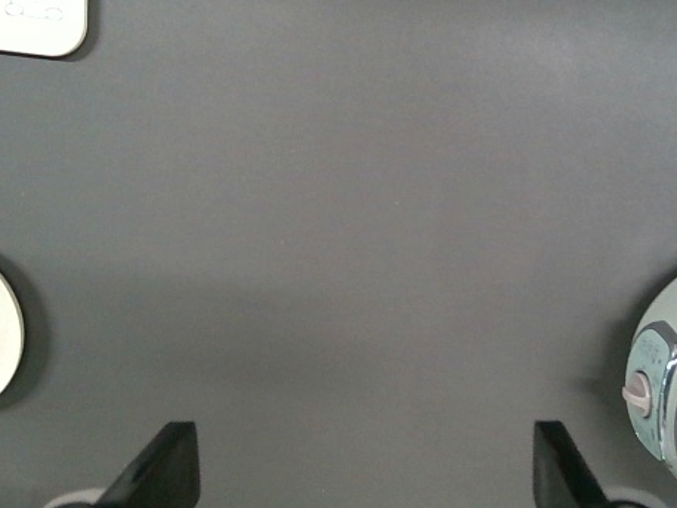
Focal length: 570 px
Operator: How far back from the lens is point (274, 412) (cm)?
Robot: 63cm
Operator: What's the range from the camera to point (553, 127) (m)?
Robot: 0.53m
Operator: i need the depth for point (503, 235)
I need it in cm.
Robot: 56cm
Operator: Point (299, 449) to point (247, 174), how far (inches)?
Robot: 12in
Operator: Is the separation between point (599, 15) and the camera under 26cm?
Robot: No
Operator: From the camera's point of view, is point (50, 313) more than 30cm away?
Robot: Yes
